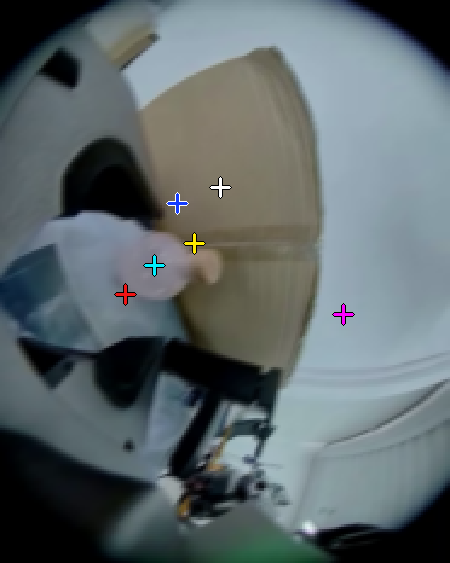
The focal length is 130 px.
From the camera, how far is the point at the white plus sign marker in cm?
About 13.4 cm.
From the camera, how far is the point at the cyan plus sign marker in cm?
About 10.8 cm.
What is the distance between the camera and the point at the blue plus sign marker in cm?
About 15.8 cm.
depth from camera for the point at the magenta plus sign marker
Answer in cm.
About 16.8 cm.
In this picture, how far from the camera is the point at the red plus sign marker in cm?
About 13.8 cm.
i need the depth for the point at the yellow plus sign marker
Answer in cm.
About 17.3 cm.
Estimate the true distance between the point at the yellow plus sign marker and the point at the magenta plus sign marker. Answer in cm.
About 25.3 cm.
